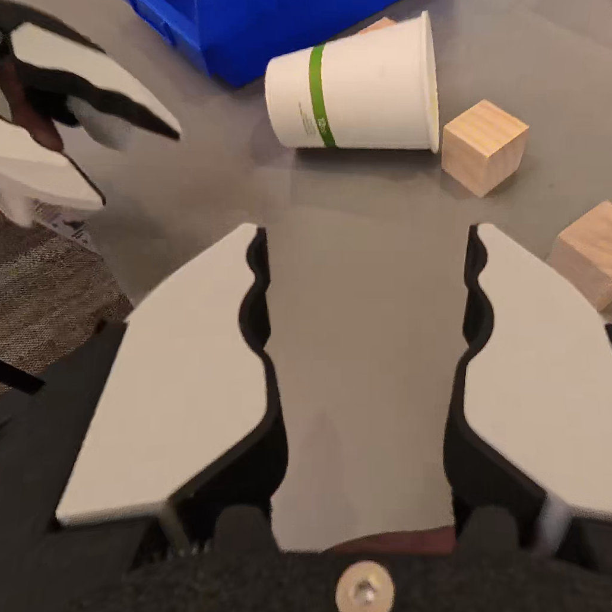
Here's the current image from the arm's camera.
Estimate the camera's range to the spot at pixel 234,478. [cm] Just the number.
7.2
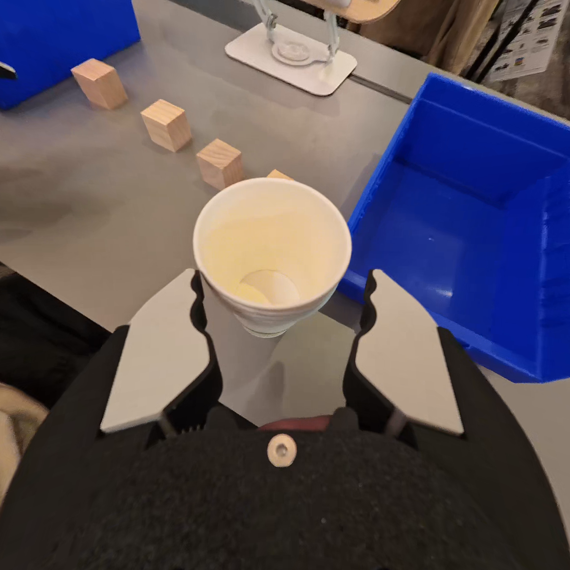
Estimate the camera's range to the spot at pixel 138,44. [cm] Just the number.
43.1
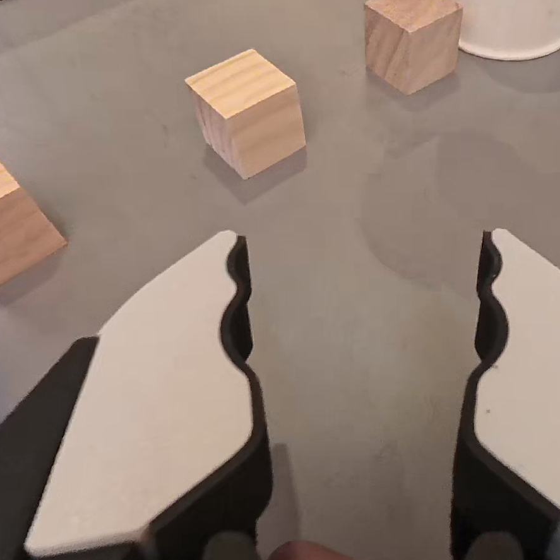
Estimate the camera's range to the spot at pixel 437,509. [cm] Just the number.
16.4
